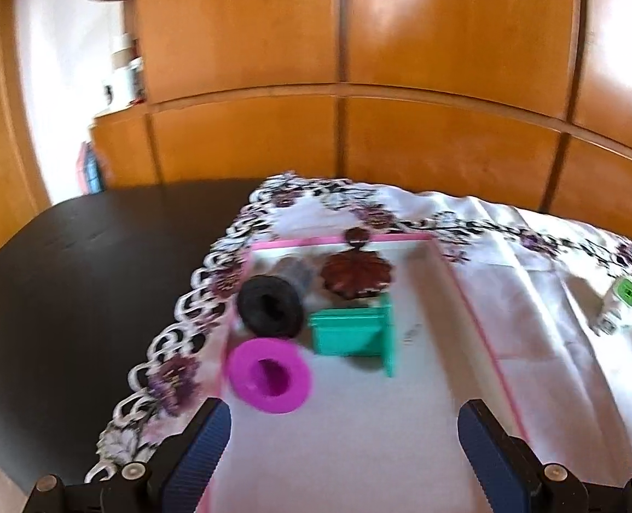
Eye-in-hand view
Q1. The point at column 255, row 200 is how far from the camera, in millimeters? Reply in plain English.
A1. Measured from the camera, the point at column 255, row 200 is 495 mm away.

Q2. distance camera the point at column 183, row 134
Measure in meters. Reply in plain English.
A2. The point at column 183, row 134 has a depth from the camera of 0.598 m.

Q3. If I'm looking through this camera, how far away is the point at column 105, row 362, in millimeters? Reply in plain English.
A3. Relative to the camera, the point at column 105, row 362 sits at a depth of 262 mm.

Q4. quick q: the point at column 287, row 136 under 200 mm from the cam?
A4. nope

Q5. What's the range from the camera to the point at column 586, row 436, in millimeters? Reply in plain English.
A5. The point at column 586, row 436 is at a depth of 167 mm.

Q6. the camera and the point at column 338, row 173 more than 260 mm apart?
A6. yep

